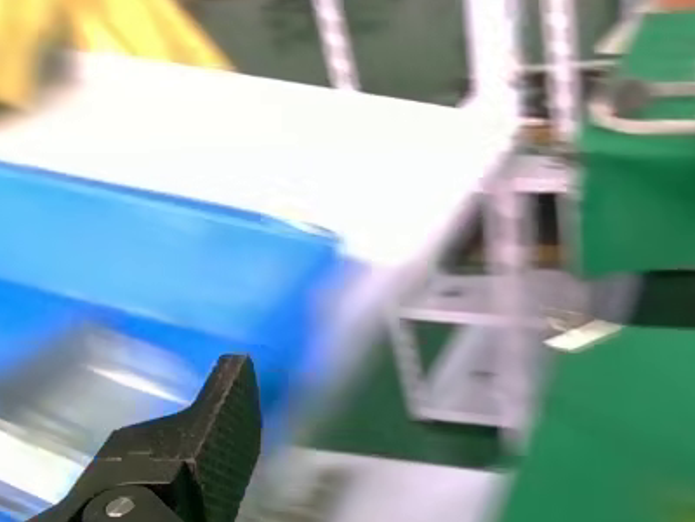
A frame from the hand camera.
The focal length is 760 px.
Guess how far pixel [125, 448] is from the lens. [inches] 4.9
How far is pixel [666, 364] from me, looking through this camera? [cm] 70.5
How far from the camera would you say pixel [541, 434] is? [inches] 25.9
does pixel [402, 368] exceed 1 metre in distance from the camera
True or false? true
